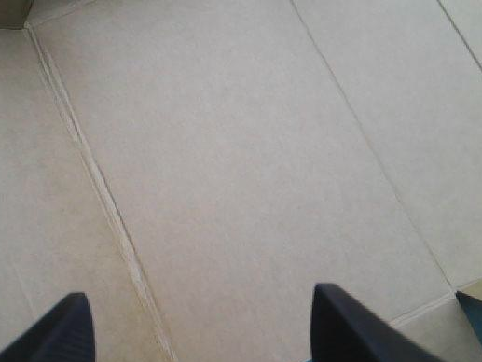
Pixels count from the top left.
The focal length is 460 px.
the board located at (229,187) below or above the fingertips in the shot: Above.
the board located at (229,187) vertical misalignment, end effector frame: 1 inch down.
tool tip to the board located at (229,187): 7 inches.
